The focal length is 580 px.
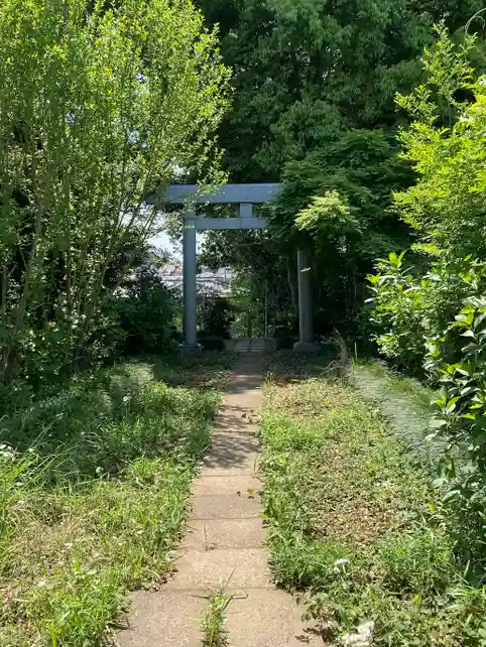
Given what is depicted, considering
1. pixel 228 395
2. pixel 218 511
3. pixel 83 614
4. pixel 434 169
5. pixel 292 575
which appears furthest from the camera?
pixel 228 395

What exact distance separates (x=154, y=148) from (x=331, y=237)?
296cm

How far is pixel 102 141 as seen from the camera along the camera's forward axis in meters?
6.21

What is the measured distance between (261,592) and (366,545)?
0.62 metres

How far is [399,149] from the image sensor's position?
9313 millimetres

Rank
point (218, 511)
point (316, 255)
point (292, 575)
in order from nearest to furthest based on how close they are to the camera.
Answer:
point (292, 575), point (218, 511), point (316, 255)

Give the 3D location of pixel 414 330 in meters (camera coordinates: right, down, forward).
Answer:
(1.42, 0.05, 4.76)

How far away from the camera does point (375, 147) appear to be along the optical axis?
29.7 feet

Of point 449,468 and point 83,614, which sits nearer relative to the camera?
point 83,614

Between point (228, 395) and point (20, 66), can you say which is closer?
point (20, 66)

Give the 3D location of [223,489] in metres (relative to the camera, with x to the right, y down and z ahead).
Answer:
(-0.14, 1.14, 3.99)

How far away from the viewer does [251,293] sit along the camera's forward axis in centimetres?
1490

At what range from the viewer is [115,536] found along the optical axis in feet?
9.95

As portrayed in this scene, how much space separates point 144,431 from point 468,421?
8.81ft

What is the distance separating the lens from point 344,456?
4.28 m

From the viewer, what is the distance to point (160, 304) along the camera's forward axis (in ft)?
34.2

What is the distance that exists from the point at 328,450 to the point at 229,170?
890 centimetres

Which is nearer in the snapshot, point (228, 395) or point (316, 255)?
point (228, 395)

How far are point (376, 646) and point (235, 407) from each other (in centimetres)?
442

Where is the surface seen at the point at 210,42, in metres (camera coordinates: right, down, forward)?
(-0.39, -3.32, 6.92)

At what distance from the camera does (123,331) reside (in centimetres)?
878

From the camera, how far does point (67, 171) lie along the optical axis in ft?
19.8

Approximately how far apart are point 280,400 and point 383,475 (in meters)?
2.73
